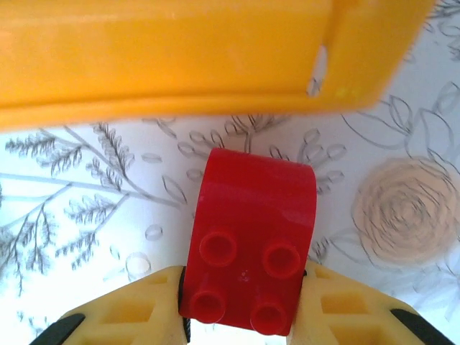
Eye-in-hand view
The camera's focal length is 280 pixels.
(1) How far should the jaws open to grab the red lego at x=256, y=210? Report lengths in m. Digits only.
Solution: 0.030
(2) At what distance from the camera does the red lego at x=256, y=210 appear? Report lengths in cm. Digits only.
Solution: 7.2
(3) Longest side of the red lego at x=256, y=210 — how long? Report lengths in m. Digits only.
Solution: 0.048
